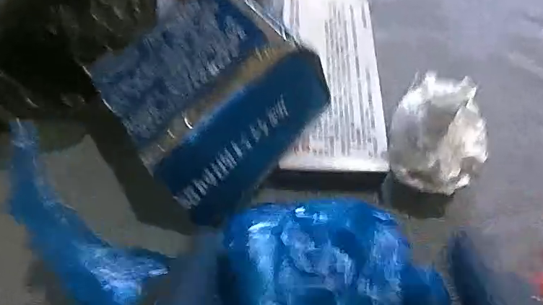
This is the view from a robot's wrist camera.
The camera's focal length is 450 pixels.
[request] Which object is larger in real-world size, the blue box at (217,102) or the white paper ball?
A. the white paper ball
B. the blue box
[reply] B
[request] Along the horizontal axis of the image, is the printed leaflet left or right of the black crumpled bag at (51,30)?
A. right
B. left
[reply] A
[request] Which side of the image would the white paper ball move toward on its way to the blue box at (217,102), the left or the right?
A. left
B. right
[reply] A
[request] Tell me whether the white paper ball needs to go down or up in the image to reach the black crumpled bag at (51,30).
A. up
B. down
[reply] A
